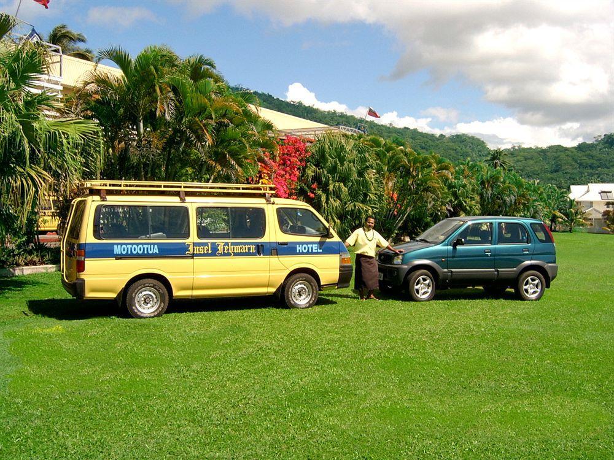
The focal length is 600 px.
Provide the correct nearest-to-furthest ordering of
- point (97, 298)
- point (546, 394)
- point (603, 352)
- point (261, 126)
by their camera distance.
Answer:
1. point (546, 394)
2. point (603, 352)
3. point (97, 298)
4. point (261, 126)

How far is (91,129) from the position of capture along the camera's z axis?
11562mm

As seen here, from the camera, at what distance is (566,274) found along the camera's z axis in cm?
1972

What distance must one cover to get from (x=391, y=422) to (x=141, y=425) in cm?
224

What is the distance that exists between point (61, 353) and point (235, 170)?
9.12 meters

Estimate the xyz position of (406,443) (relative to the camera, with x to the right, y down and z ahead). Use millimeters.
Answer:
(840, 1796, 5016)

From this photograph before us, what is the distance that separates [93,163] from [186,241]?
12.8ft

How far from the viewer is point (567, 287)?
16.0 metres

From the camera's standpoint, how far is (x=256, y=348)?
8039 mm

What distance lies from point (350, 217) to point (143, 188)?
13.8 metres

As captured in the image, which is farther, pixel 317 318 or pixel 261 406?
pixel 317 318

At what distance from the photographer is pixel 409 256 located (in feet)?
40.7

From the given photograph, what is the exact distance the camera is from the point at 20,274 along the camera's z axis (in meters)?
14.9

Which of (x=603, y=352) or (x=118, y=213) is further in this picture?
(x=118, y=213)

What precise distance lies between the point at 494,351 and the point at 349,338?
2.03m

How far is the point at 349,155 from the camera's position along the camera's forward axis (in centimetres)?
2342

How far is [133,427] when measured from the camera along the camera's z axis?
5.24m

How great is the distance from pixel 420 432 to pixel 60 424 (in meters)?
3.16

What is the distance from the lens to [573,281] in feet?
57.3

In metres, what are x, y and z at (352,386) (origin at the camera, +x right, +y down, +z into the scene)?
(0.50, 1.70, 6.47)

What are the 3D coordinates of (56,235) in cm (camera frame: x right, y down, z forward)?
(-805, 19, 1917)

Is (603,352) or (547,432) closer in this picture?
(547,432)

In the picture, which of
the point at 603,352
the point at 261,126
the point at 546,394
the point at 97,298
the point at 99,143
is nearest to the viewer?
the point at 546,394
